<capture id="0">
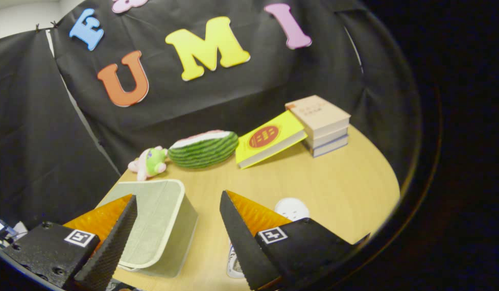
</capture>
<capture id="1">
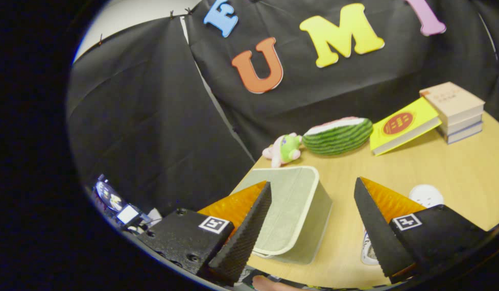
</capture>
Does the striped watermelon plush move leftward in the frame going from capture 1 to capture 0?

yes

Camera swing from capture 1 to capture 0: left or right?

right

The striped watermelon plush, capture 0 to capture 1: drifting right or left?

right

